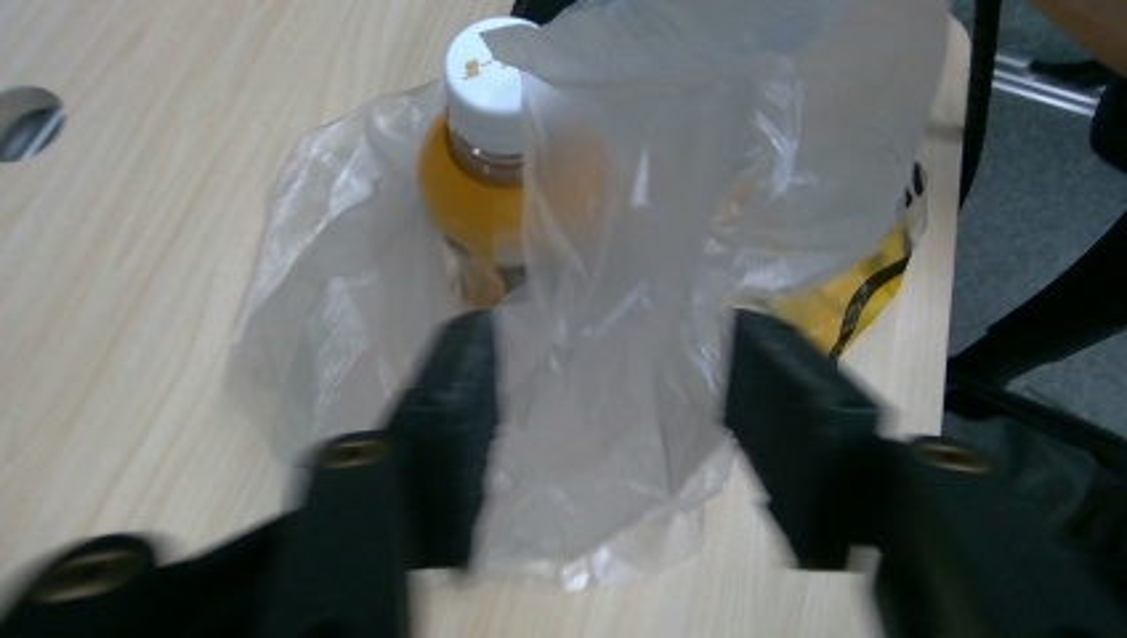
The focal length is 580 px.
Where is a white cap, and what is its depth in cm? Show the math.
Location: (482, 83)
Opposite edges: (446, 79), (520, 87)
Size in pixels = √((520 − 446)² + (87 − 79)²) = 74 px
Physical size ≈ 1.8 cm
Depth = focal length × physical size / size in pixels = 580 × 1.8 / 74 = 14.1 cm
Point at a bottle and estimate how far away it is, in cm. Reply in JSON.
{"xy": [471, 166], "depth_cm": 15.8}
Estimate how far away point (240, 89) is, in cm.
32.9
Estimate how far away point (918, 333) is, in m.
0.300
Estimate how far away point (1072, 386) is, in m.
0.972
